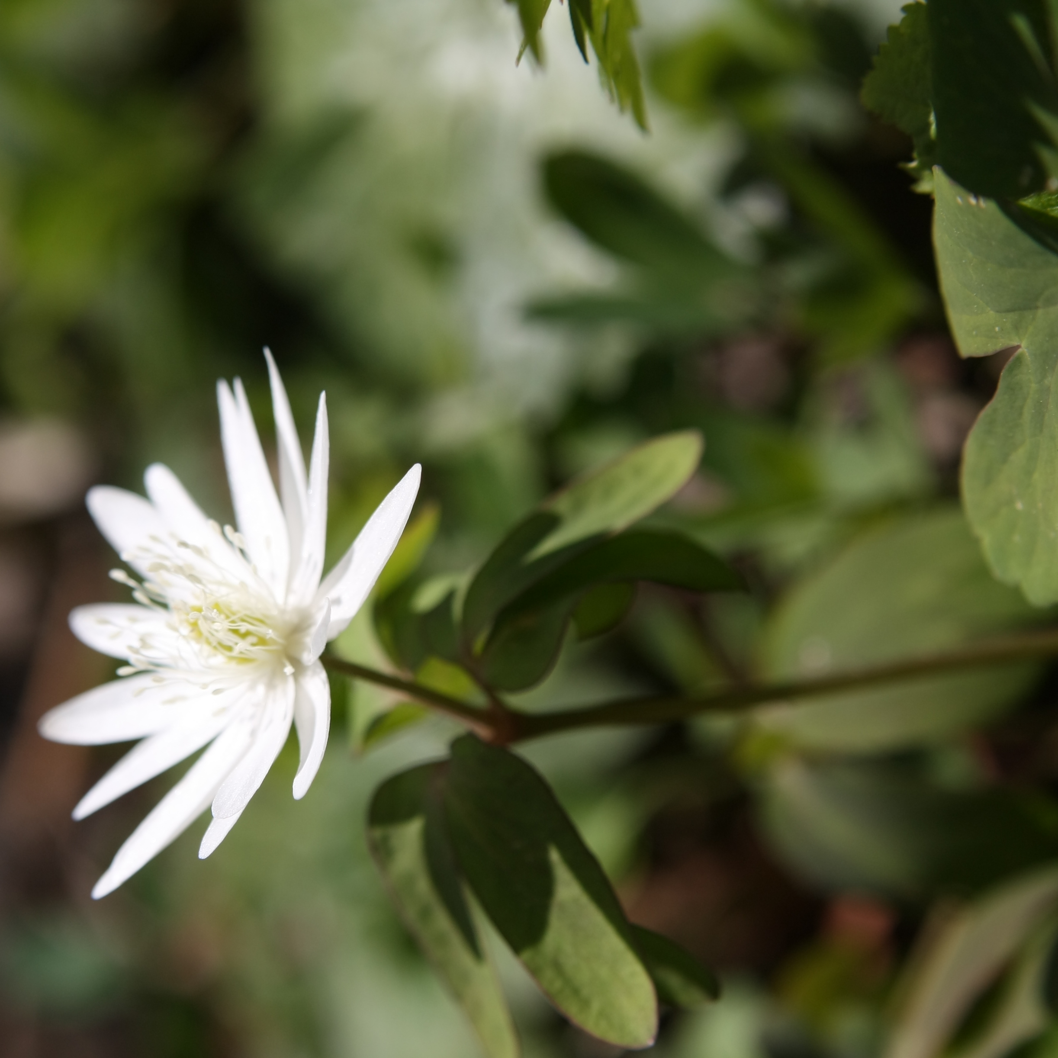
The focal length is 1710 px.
Physically, the white flower is about 3 cm in length.
In reality, the cluster of stamens is 1 cm wide.
The camera sees the white petal @ x=287, y=468 at a depth of 10 cm.
Taking depth into account, the white petal @ x=287, y=468 and the white flower @ x=219, y=628 are 1 cm apart.
The range from the camera to the plant stem @ x=707, y=701 is 10 cm.
Relative to the camera, the white flower sits at a depth of 10 cm.
